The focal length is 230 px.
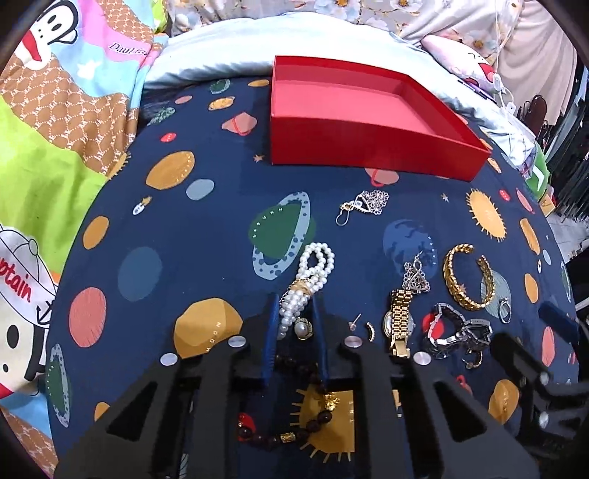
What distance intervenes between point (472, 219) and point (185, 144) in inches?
12.34

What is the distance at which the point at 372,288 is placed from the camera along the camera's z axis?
14.0 centimetres

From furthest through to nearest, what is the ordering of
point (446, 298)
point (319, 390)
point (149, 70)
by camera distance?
1. point (149, 70)
2. point (446, 298)
3. point (319, 390)

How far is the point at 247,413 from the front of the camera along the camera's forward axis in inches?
3.75

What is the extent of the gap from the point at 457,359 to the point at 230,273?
0.559 ft

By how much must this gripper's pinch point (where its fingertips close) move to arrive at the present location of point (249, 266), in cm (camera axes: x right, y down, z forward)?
(-2.9, -1.8, 1.1)

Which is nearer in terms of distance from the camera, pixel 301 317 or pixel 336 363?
pixel 336 363

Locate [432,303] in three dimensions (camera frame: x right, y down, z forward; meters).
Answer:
(0.098, 0.045, 0.135)

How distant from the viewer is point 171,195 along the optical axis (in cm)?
17.0

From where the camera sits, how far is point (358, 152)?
182mm

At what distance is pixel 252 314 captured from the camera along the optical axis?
126 mm

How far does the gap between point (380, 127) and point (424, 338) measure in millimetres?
160

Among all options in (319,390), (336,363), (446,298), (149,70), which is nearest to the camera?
(336,363)

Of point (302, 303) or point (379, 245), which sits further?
point (379, 245)

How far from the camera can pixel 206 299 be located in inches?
5.04

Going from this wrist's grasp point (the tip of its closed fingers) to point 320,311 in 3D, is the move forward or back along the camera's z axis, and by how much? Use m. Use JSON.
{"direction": "back", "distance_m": 0.030}

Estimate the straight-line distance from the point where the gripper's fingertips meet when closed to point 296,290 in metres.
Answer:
0.007

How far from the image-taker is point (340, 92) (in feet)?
0.97

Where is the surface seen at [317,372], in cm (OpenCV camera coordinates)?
(1.3, 7.3, 10.9)

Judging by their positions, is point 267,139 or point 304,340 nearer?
point 304,340

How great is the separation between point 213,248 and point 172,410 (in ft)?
0.37

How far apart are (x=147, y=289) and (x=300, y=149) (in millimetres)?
159

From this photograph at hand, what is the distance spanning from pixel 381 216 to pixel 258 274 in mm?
105

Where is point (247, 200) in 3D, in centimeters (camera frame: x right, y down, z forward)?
(-3.6, -3.0, 17.0)

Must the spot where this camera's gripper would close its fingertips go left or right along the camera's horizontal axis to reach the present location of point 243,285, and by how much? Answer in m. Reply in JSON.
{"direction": "left", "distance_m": 0.031}

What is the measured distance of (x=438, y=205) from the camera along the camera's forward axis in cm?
18.3

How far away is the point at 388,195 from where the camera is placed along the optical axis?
18.2 cm
